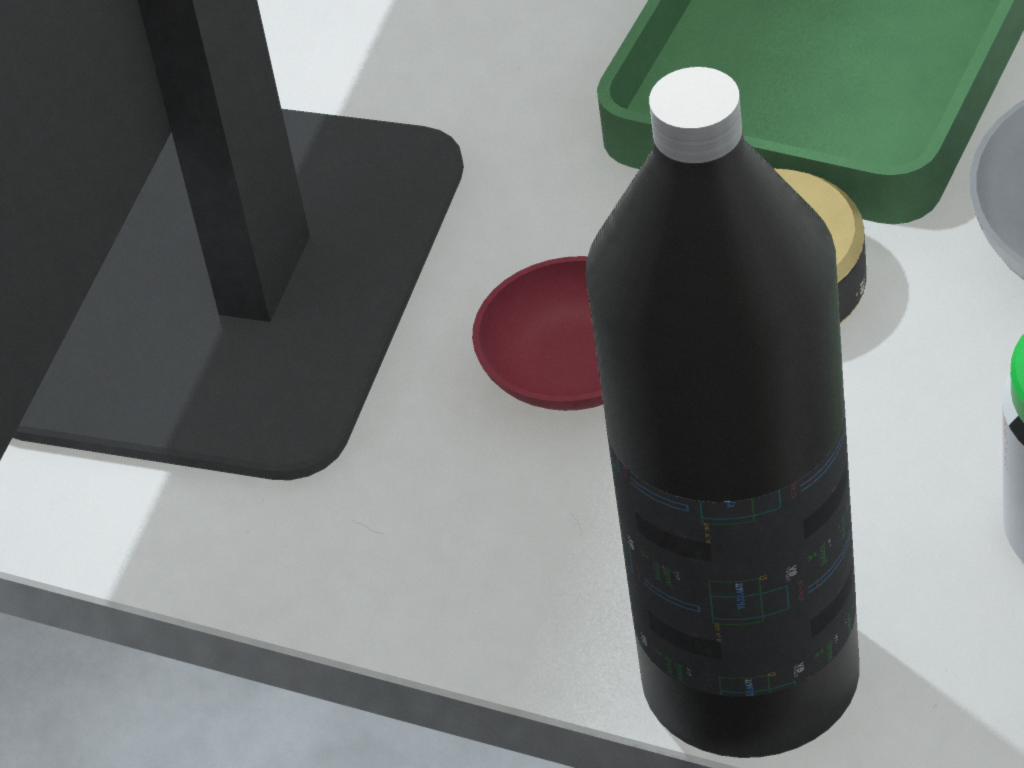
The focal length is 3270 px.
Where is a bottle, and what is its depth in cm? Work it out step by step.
Position in the image: (727, 433)
Edges: (605, 419), (844, 405)
Span in the image = √((844 - 605)² + (419 - 405)²) = 239 px
Real span ≈ 8.6 cm
Distance from the camera = focal length · real span / span in the image = 3270 · 8.6 / 239 = 117.7 cm
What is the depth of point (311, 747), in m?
2.28
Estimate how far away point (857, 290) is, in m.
1.43
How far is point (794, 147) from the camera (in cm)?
147.2
